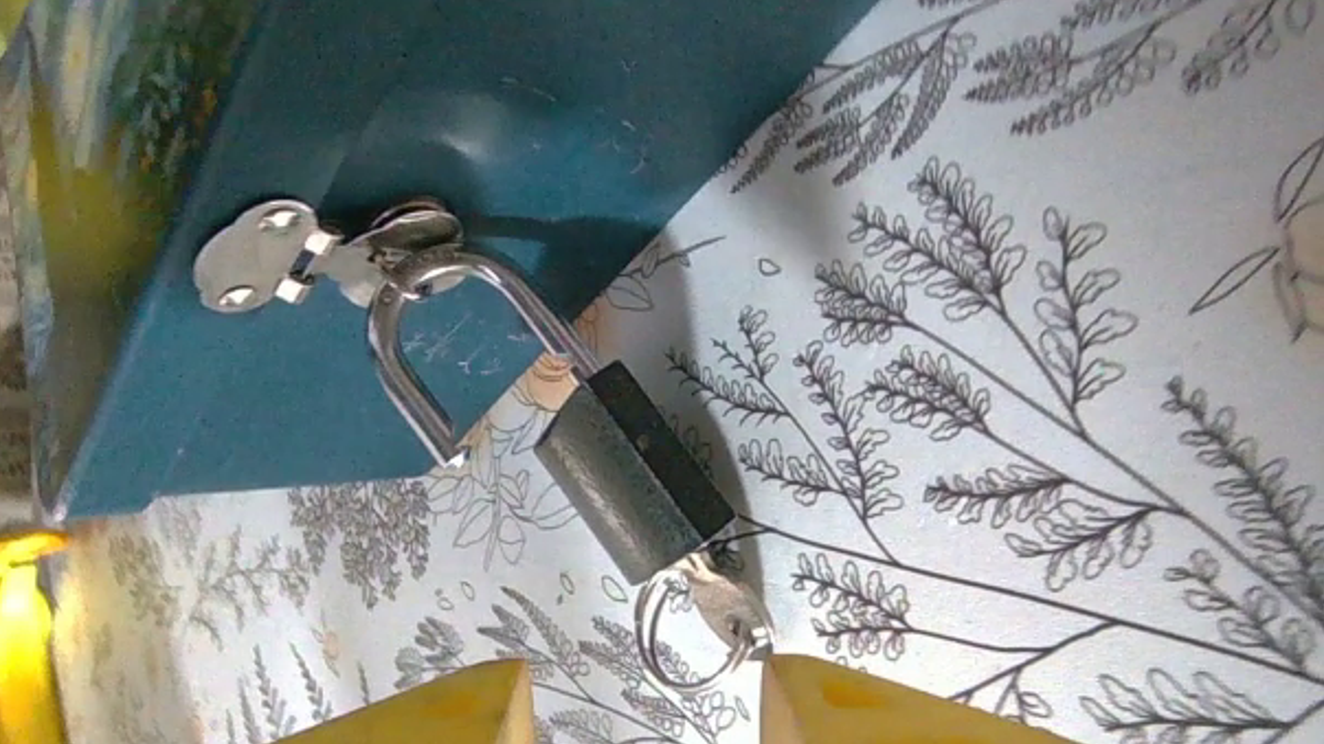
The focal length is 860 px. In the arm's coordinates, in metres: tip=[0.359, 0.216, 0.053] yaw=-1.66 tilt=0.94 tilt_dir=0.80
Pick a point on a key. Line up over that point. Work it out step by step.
Key: at (712, 620)
Spot straight below the gripper: (848, 644)
Offset right in the image ≈ -0.025 m
Offset up in the image ≈ 0.001 m
Image right, in the arm's axes = (cos(yaw), sin(yaw)) = (cos(-1.66), sin(-1.66)) = (-0.089, -0.996)
Image up, in the arm's axes = (-sin(yaw), cos(yaw)) = (0.996, -0.089)
Move = offset right × image right + offset up × image up = -0.025 × (-0.089, -0.996) + 0.001 × (0.996, -0.089) = (0.003, 0.025) m
New position = tip + move = (0.359, 0.216) + (0.003, 0.025) = (0.362, 0.241) m
Distance to move = √(0.003² + 0.025²) = 0.025 m
Lined up before the move (within 0.02 m)? 0.025 ≥ 0.02, so no
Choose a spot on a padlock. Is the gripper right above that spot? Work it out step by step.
Padlock: at (631, 475)
Spot straight below the gripper: (848, 644)
Offset right in the image ≈ -0.022 m
Offset up in the image ≈ 0.024 m
Image right, in the arm's axes = (cos(yaw), sin(yaw)) = (cos(-1.66), sin(-1.66)) = (-0.089, -0.996)
Image up, in the arm's axes = (-sin(yaw), cos(yaw)) = (0.996, -0.089)
Move = offset right × image right + offset up × image up = -0.022 × (-0.089, -0.996) + 0.024 × (0.996, -0.089) = (0.026, 0.020) m
New position = tip + move = (0.359, 0.216) + (0.026, 0.020) = (0.385, 0.236) m
Distance to move = √(0.026² + 0.020²) = 0.033 m
Lined up (within 0.02 m)? 0.033 ≥ 0.02, so no
